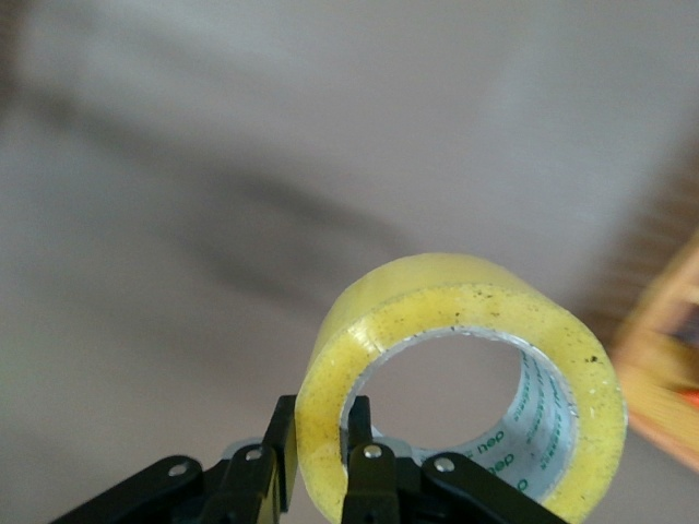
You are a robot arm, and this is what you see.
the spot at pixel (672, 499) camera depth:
41.7 cm
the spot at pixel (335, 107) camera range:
38.9 cm
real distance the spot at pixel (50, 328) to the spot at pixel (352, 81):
44.2 cm
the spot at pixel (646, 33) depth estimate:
33.8 cm
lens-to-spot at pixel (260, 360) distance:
45.7 cm
